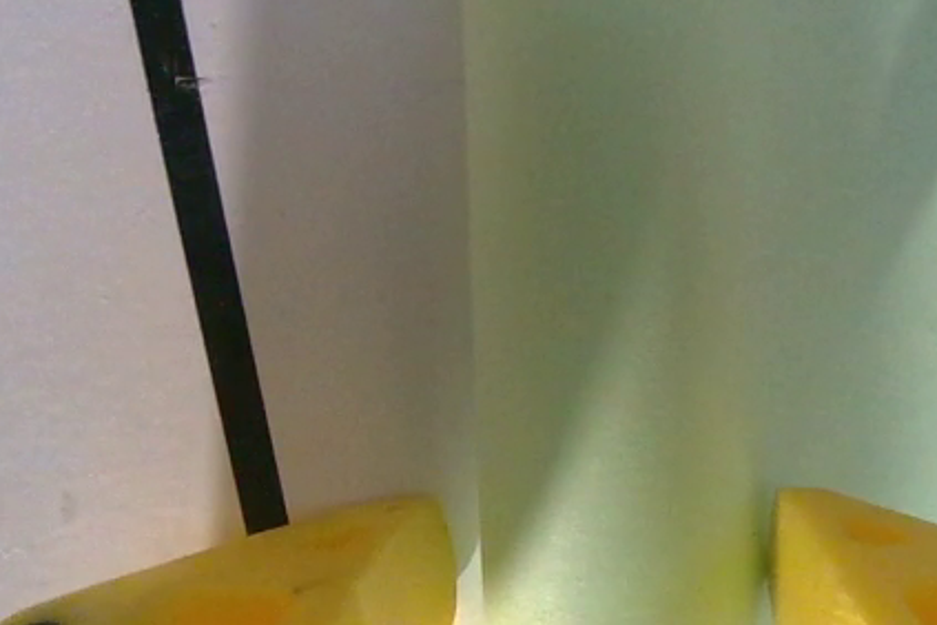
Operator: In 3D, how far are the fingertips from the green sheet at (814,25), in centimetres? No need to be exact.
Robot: 6 cm
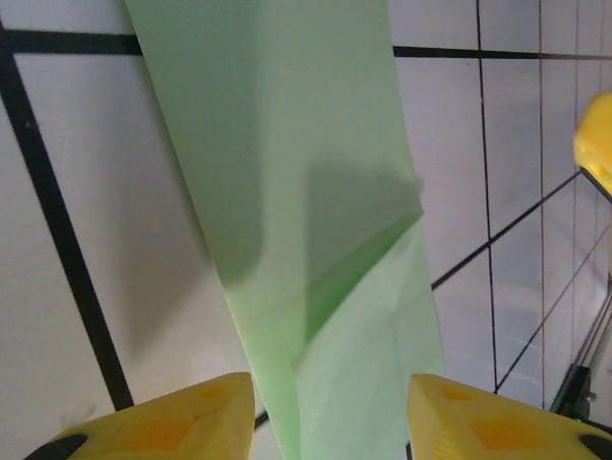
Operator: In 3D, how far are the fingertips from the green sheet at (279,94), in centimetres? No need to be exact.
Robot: 8 cm
